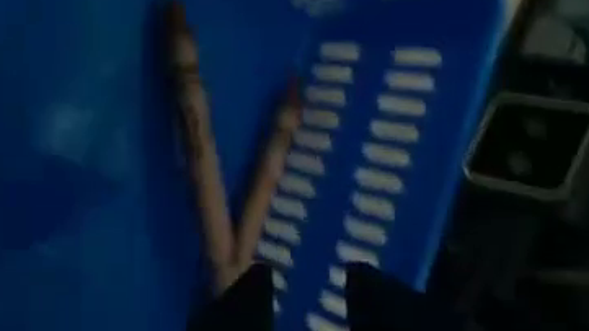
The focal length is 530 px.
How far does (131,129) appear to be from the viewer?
13.3 centimetres

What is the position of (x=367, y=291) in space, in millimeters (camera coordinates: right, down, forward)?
(13, 22, 92)

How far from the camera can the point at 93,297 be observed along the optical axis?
13.3cm

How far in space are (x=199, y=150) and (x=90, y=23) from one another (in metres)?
0.040

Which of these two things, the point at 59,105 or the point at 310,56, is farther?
the point at 310,56

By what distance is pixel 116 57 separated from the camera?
12.8cm

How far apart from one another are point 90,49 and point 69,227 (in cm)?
4.3

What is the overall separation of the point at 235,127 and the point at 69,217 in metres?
0.054

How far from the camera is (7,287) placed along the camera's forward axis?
0.117 metres

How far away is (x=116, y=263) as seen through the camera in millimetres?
136

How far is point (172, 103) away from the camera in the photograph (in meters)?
0.141

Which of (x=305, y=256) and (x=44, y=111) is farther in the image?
(x=305, y=256)

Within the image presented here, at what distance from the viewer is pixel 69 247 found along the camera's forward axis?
0.414 ft

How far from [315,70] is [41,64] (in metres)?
0.084

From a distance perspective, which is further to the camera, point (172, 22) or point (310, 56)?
point (310, 56)

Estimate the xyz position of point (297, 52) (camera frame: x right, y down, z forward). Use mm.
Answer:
(1, -36, 170)

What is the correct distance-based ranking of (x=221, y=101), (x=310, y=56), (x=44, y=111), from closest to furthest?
(x=44, y=111), (x=221, y=101), (x=310, y=56)

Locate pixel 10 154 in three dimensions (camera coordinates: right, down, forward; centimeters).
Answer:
(-6.3, -0.3, 11.4)

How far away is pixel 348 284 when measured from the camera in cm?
10.8

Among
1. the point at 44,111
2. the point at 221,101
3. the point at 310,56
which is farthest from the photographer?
the point at 310,56

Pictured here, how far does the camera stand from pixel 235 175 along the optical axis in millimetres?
160

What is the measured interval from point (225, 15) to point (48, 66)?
52 mm
